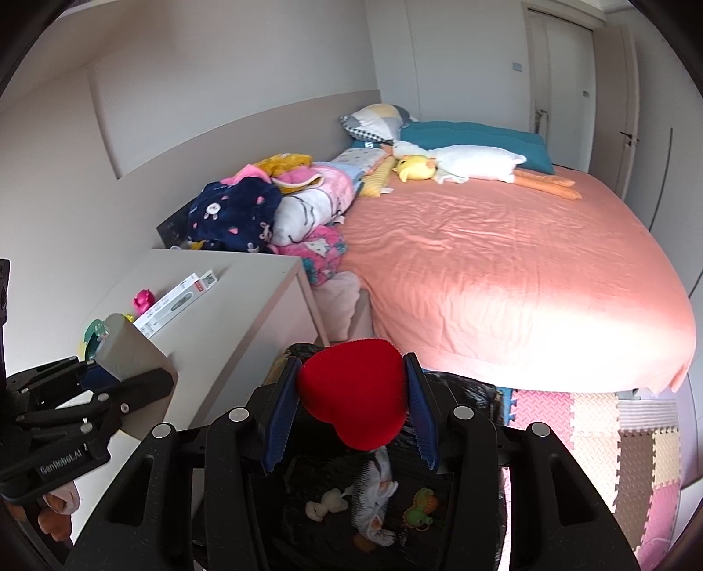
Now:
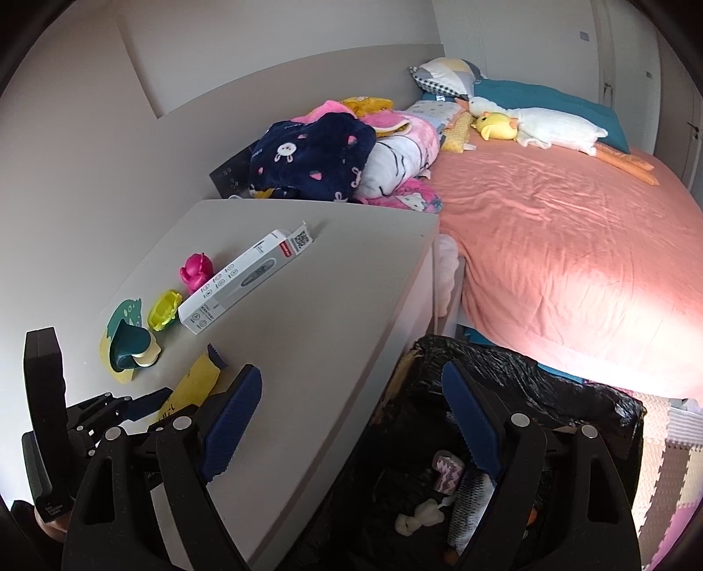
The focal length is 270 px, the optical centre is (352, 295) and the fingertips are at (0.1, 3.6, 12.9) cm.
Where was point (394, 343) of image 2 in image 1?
[264, 349]
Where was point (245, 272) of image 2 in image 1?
[173, 301]
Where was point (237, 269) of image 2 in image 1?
[168, 299]
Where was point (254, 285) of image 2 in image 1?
[179, 310]
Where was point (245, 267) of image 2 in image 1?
[173, 298]
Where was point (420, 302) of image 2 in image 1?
[290, 321]
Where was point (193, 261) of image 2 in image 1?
[142, 294]
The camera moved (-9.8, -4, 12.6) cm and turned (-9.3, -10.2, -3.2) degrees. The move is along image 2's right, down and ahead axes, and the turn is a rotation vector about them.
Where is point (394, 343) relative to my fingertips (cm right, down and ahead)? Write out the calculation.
In image 1: (264, 349)
Lens distortion: too large to triangulate
Estimated depth ≈ 24.6 cm
Right of the camera = (x − centre x) × depth ÷ focal length = (394 − 352) × 24.6 ÷ 270 = 3.8 cm
Down from the camera = (y − centre y) × depth ÷ focal length = (343 − 295) × 24.6 ÷ 270 = 4.4 cm
Offset = (right, down, depth) − fingertips = (3.8, 4.4, 24.6) − (0.1, 3.6, 12.9) = (3.7, 0.8, 11.7) cm
Between the fingers? no
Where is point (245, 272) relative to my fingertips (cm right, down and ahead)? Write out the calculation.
In image 1: (173, 301)
Lens distortion: too large to triangulate
Estimated depth ≈ 25.5 cm
Right of the camera ≈ -10.7 cm
Down from the camera ≈ -2.3 cm
Offset = (right, down, depth) − fingertips = (-10.7, -2.3, 25.5) − (0.1, 3.6, 12.9) = (-10.8, -5.9, 12.6) cm
Between the fingers? no
